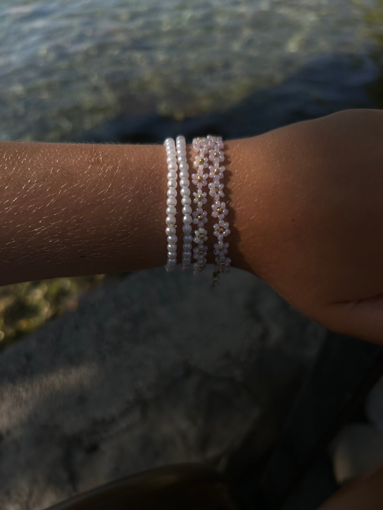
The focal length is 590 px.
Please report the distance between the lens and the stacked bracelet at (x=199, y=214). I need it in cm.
24.3 centimeters

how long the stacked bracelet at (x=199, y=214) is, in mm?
55 millimeters

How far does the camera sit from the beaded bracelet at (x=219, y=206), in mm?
243 millimeters

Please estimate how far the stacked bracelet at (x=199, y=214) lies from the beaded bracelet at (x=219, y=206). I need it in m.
0.009 meters

